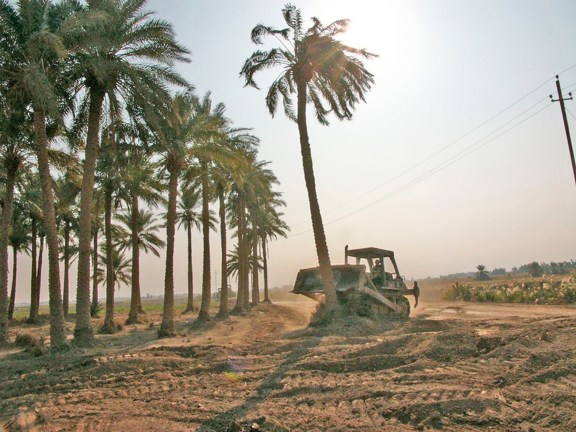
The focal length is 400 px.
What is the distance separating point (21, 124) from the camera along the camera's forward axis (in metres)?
15.2

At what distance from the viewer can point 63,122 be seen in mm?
13711

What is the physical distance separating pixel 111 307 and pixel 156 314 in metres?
15.9

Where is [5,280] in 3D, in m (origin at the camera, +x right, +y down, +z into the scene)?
(-11.74, 2.69, 16.78)

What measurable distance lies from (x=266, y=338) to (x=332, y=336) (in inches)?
113

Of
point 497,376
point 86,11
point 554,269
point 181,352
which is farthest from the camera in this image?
point 554,269

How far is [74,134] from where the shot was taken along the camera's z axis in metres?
17.0

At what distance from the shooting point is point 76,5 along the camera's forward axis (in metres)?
14.2

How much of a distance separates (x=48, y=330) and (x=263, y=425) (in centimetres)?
2209

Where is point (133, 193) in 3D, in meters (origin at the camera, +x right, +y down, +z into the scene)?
(-9.58, -1.37, 25.02)

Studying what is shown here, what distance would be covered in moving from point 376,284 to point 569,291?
40.3 ft

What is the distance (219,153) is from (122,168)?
5.82 metres

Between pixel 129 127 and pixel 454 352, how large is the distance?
15.1 metres

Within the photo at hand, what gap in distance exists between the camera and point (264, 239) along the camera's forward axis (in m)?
47.5

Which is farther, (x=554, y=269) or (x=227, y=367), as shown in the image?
(x=554, y=269)

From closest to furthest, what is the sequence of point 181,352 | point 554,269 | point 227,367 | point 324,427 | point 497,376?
point 324,427 < point 497,376 < point 227,367 < point 181,352 < point 554,269

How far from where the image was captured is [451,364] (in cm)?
806

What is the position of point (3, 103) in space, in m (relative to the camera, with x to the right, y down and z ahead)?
(-9.63, -3.81, 13.66)

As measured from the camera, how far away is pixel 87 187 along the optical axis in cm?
1453

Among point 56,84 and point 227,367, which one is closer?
point 227,367

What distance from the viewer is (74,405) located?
670cm

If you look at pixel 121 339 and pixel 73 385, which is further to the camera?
pixel 121 339

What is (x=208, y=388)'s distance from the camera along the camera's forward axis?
7.41m
